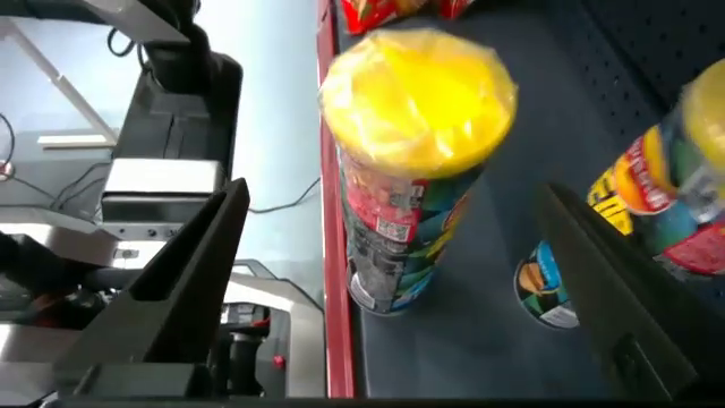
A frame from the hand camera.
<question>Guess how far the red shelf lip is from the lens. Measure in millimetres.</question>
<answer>290 mm</answer>
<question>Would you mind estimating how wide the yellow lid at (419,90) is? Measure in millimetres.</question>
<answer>66 mm</answer>
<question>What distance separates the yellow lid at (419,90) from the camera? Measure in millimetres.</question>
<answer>119 mm</answer>
